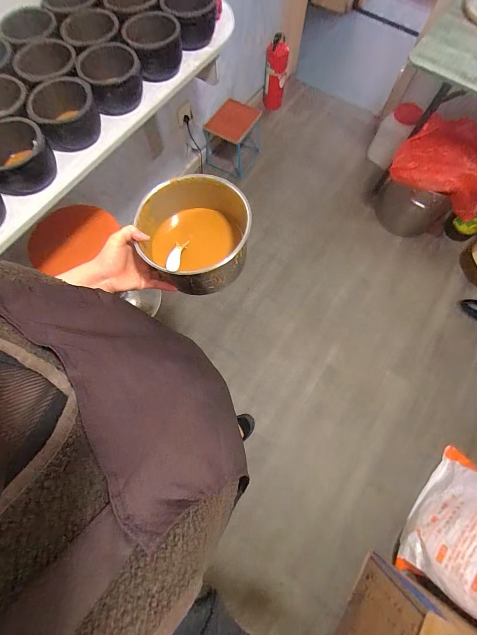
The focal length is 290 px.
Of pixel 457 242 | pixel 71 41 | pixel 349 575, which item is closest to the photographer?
pixel 71 41

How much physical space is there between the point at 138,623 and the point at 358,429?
1.456 meters

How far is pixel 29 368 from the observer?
0.212 metres

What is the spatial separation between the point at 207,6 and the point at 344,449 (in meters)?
1.589

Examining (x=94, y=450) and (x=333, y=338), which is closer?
(x=94, y=450)

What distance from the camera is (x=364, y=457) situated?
1.360m

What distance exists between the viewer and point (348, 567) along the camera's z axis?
1182 mm

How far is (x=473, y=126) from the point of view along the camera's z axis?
1237 millimetres

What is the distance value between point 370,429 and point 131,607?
4.897 feet

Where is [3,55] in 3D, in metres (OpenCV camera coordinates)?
(-0.531, -0.594, 0.658)

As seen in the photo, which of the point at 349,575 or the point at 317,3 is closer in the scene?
the point at 349,575

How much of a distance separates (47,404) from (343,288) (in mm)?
1515

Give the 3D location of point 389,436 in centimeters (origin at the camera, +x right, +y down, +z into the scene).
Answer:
(73.0, 57.5, 140.4)

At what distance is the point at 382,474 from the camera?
1.340 metres

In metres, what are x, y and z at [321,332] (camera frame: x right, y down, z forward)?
(0.418, 0.078, 1.467)

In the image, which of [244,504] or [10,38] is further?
[244,504]

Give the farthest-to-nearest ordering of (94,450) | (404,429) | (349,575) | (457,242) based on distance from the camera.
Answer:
(457,242) > (404,429) > (349,575) > (94,450)

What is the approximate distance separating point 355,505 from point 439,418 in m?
0.585

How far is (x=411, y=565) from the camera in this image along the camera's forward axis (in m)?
1.106

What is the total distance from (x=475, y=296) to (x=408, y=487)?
100.6 cm

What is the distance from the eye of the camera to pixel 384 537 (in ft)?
4.060

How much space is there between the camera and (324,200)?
180.2 centimetres

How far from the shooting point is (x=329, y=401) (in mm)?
1400
